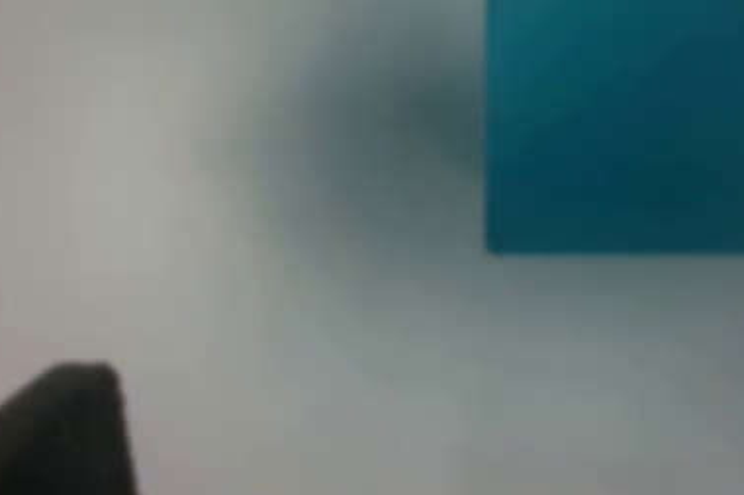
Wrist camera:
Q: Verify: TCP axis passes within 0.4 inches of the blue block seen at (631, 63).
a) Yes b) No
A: b) No
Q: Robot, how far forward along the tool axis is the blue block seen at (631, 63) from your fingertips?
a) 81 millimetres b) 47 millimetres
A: b) 47 millimetres
